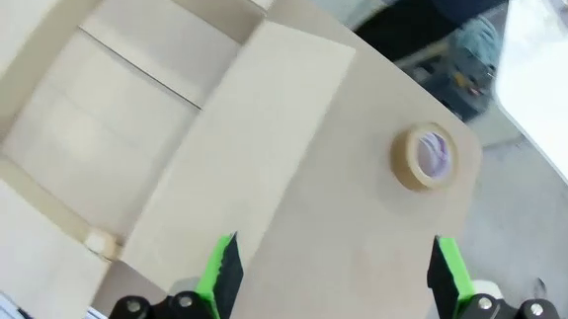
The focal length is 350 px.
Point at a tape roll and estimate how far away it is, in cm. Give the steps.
Position in the image: (422, 150)
Edges: (423, 124), (423, 189)
Apparent span = 189 - 124 = 65 px
Real span ≈ 10.5 cm
Distance = focal length · real span / apparent span = 350 · 10.5 / 65 = 56.5 cm
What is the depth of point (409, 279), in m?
0.553
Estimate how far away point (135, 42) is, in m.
0.460
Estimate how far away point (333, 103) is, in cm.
56.8
